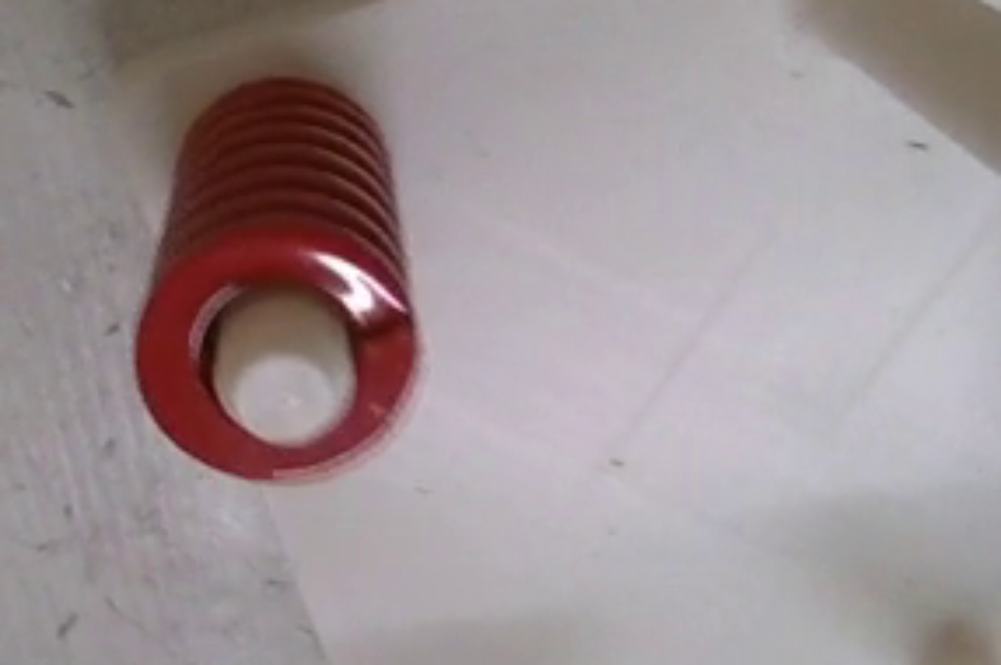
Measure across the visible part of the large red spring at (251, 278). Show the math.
True size ≈ 2.5 cm
Endpoints: (155, 278), (404, 278)
Size in pixels = 404 − 155 = 249 px
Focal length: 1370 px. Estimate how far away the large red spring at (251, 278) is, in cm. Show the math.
Depth = focal length × true size / size in pixels = 1370 × 2.5 / 249 = 13.8 cm
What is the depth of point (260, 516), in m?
0.229
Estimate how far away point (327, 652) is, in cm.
22.5
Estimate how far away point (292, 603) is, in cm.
23.8
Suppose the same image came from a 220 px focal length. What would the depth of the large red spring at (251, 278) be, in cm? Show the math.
Depth = focal length × true size / size in pixels = 220 × 2.5 / 249 = 2.2 cm
